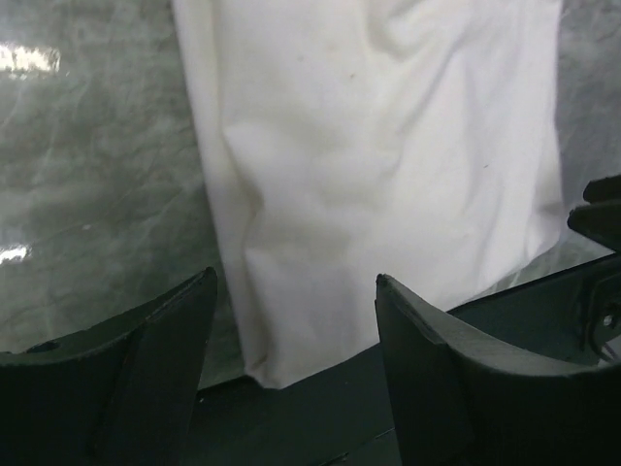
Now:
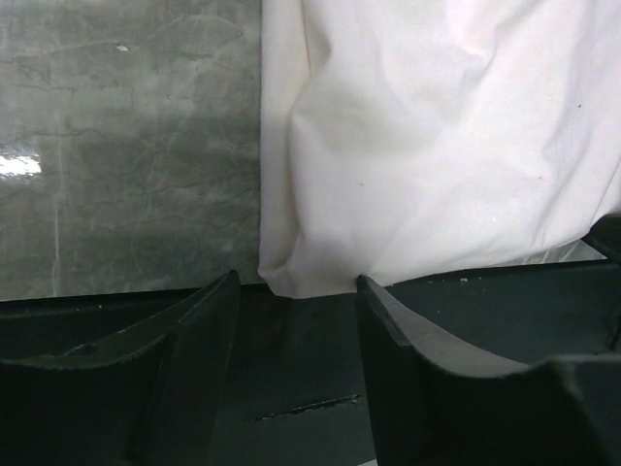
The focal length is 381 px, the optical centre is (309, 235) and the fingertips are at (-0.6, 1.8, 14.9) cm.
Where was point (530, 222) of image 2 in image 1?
[468, 272]
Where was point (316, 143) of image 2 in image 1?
[270, 267]
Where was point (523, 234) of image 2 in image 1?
[464, 283]
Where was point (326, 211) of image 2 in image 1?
[289, 317]
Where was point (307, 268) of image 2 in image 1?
[282, 364]
